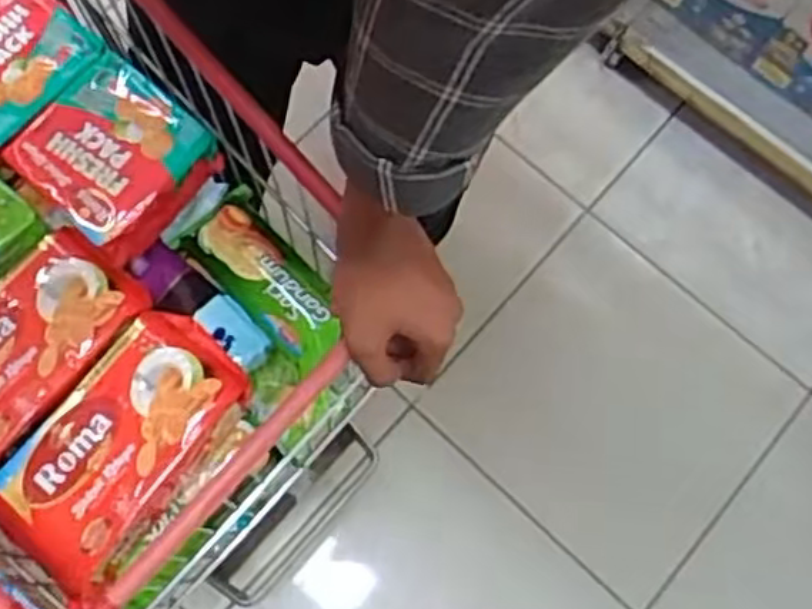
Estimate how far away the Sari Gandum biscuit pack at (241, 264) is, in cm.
79.7
